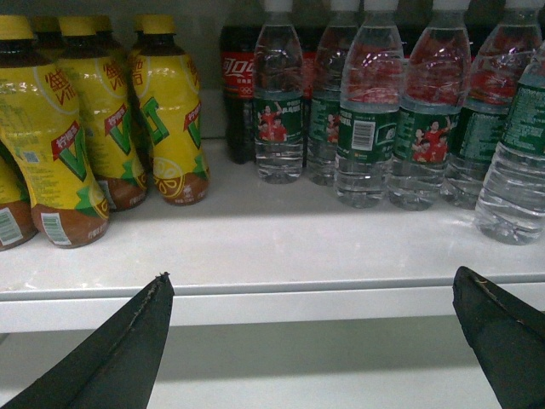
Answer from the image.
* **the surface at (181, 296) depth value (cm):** 29.4
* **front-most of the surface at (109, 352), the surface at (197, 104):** surface at (109, 352)
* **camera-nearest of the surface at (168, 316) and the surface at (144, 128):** surface at (168, 316)
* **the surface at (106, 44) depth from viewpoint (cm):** 35.9
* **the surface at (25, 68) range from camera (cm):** 26.2
